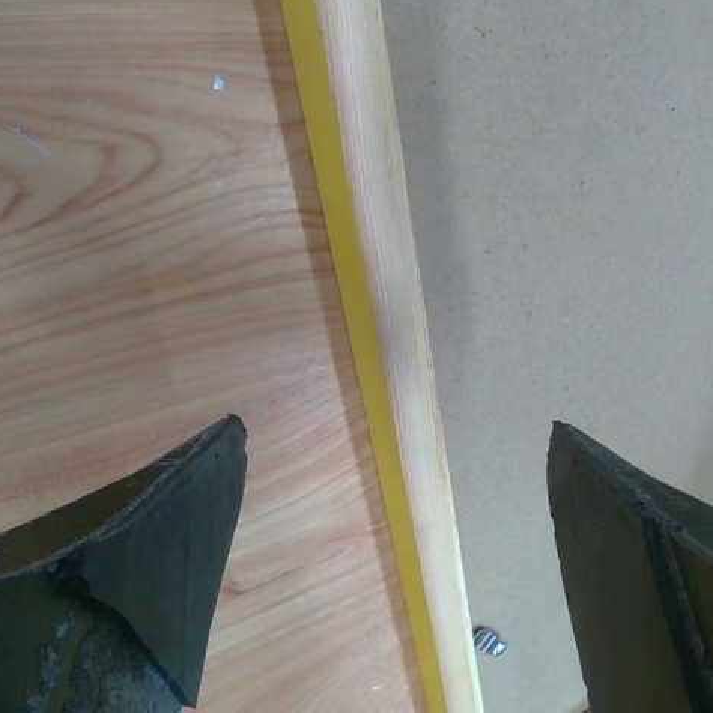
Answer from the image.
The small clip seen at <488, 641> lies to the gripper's right.
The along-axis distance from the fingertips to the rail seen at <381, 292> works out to 4 cm.
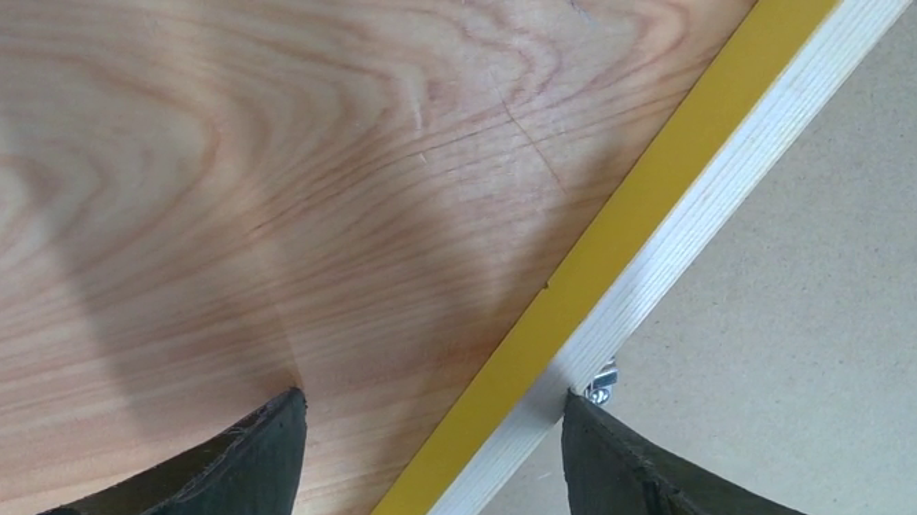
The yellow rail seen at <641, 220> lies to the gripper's right.
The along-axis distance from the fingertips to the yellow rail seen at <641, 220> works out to 2 cm.
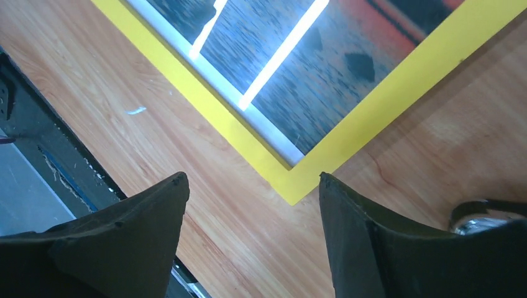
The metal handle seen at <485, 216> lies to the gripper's right.
